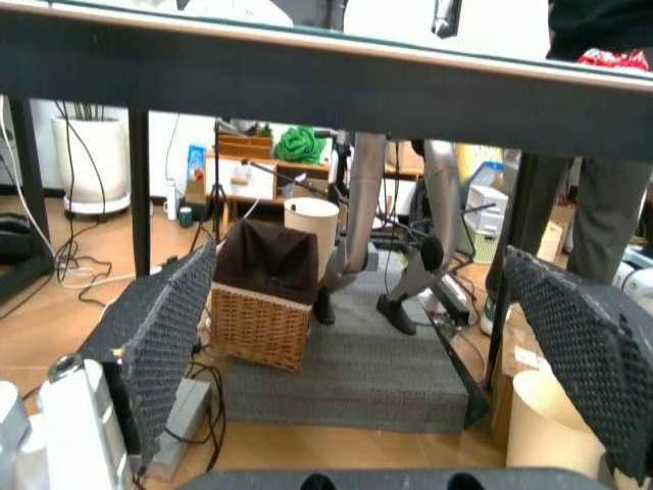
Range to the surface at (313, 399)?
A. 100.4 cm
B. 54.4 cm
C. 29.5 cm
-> A
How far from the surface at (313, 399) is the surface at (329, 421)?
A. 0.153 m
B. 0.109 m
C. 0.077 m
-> C
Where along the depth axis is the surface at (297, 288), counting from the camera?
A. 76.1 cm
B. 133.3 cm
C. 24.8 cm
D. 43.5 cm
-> B
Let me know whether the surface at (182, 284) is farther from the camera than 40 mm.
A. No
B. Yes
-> B
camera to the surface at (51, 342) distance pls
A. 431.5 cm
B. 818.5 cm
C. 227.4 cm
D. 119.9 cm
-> D
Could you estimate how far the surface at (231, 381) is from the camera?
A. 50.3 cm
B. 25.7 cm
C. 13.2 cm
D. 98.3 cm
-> D
